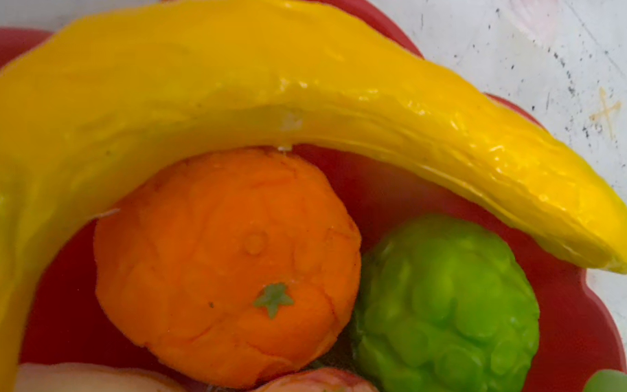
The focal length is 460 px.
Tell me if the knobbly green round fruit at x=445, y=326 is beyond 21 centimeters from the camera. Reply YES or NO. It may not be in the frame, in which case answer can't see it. NO
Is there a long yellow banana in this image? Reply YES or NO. YES
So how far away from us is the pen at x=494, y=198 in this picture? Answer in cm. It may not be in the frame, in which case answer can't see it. can't see it
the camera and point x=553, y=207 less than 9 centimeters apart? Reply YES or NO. NO
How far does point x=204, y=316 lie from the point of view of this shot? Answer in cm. In this image, the depth of point x=204, y=316 is roughly 11.7 centimeters.
